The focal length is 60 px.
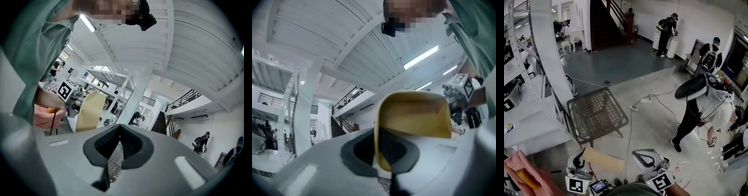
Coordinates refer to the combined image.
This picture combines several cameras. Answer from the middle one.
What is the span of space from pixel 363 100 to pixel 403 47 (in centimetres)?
275.1

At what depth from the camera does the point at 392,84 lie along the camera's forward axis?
8.735ft

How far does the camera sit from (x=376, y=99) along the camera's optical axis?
408.5 centimetres

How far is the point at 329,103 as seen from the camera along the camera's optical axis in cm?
640.7

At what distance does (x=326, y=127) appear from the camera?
2367 mm

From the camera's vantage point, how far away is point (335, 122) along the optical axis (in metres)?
4.386

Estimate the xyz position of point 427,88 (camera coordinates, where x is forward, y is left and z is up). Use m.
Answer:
(4.322, -4.348, 0.705)

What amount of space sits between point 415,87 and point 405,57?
2.533m

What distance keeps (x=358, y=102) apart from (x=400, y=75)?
7.938 ft

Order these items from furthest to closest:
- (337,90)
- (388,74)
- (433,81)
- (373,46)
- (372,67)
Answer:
1. (337,90)
2. (433,81)
3. (388,74)
4. (372,67)
5. (373,46)

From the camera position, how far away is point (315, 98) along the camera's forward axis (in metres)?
5.098

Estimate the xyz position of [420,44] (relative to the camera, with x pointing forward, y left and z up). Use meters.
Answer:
(1.307, -1.344, 1.544)

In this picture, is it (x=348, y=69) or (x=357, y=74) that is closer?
(x=348, y=69)

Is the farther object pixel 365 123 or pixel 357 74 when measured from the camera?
pixel 365 123

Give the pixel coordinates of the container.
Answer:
(414, 115)

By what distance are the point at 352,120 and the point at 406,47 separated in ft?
18.214

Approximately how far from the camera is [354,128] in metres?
3.449

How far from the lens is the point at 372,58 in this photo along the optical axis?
1591 millimetres
